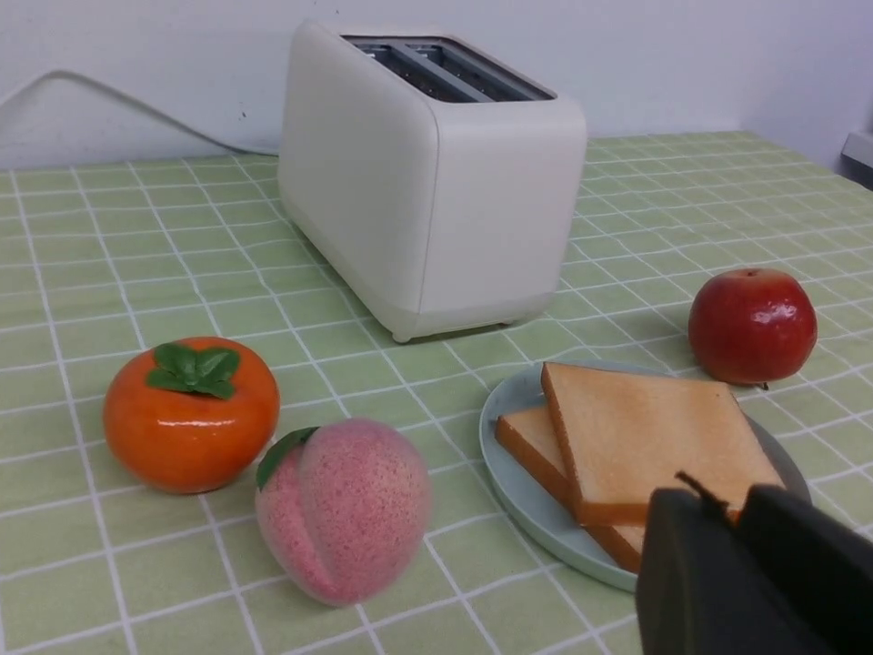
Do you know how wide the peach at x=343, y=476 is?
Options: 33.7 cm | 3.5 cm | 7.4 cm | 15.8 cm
7.4 cm
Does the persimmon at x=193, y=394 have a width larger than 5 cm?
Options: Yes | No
Yes
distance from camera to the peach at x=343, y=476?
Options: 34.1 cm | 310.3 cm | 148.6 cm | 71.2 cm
34.1 cm
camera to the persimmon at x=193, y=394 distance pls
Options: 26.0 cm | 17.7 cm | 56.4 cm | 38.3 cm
38.3 cm
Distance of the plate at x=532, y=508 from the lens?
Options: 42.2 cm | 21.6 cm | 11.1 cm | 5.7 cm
42.2 cm
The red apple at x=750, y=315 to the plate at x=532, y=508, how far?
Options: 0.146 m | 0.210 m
0.210 m
